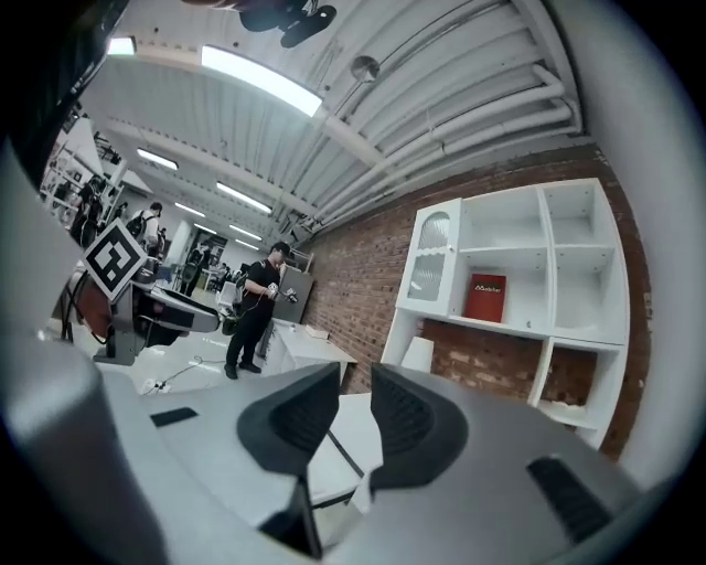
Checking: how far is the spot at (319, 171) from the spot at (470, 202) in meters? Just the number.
2.3
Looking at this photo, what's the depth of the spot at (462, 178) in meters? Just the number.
1.2
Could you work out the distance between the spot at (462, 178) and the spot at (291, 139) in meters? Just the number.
2.1
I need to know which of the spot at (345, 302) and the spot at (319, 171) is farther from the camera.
spot at (319, 171)
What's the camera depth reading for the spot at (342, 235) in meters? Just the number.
2.7
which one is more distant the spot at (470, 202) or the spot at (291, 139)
spot at (291, 139)
